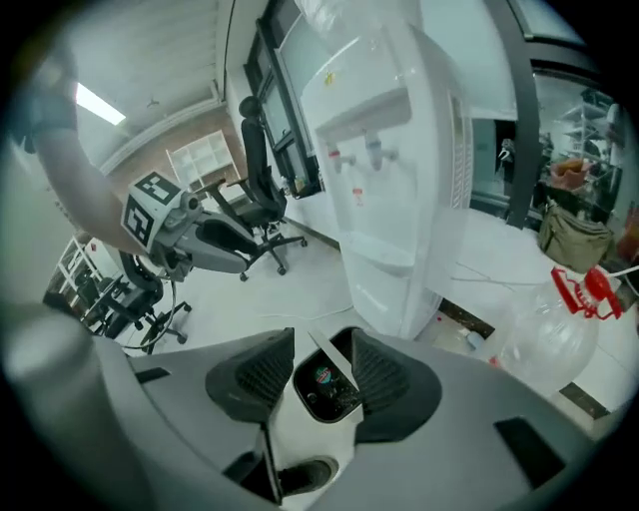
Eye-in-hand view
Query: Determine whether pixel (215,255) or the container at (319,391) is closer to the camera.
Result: Pixel (215,255)
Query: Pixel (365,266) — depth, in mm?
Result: 431 mm
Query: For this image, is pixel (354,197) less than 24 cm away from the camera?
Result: No
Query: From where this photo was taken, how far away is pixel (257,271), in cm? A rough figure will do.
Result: 126 cm
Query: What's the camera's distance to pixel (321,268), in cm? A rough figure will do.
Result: 108 cm
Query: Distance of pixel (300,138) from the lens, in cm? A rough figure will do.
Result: 131 cm
